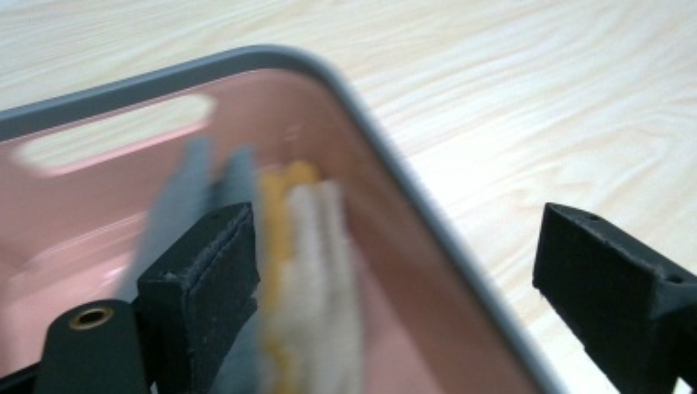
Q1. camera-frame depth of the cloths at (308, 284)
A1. The estimated depth of the cloths at (308, 284) from the camera is 8.4 inches.

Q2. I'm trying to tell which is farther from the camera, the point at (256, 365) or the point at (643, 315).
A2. Ranking the point at (256, 365) and the point at (643, 315) by depth, the farther comes out as the point at (256, 365).

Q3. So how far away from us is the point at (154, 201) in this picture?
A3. From where the picture was taken, the point at (154, 201) is about 8.8 inches away.

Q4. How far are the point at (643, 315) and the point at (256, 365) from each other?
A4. A string stretched from the point at (643, 315) to the point at (256, 365) would measure 6.7 inches.

